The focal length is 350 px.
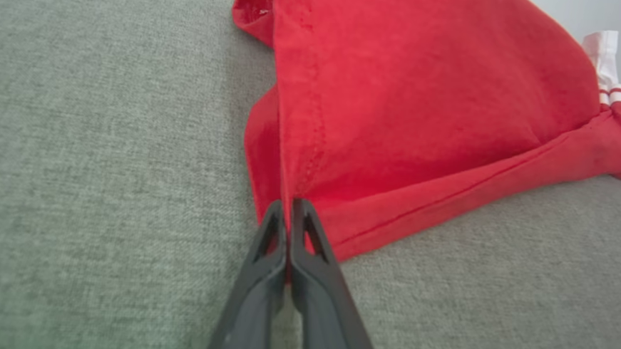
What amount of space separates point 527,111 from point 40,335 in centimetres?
21.5

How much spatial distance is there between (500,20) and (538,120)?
0.188 ft

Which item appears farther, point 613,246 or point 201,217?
point 613,246

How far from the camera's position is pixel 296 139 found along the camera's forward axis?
115 mm

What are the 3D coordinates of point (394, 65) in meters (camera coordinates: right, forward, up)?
(0.033, 0.142, 0.043)

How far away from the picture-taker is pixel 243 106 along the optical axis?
141mm

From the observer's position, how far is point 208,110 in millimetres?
131

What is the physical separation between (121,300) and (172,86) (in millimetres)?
84

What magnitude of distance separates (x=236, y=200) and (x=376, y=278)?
0.168ft

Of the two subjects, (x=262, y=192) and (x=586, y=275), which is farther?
(x=586, y=275)

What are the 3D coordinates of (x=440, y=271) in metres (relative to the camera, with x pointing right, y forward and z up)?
(0.046, 0.127, -0.034)

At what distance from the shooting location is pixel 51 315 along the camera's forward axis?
0.238 feet

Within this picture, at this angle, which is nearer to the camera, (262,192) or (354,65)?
(262,192)

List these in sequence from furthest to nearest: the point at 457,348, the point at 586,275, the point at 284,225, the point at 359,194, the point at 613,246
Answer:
the point at 613,246 → the point at 586,275 → the point at 359,194 → the point at 457,348 → the point at 284,225

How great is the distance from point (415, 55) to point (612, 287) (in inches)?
5.48

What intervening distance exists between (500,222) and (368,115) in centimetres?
8.0

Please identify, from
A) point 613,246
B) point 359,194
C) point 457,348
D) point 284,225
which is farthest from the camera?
point 613,246

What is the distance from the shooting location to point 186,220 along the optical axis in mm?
99

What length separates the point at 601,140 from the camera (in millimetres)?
214

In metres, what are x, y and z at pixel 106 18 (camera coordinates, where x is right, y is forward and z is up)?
(-0.091, 0.147, 0.070)

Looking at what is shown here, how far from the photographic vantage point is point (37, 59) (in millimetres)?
115

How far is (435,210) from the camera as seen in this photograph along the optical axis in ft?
0.454

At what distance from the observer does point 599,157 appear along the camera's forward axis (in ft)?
0.716
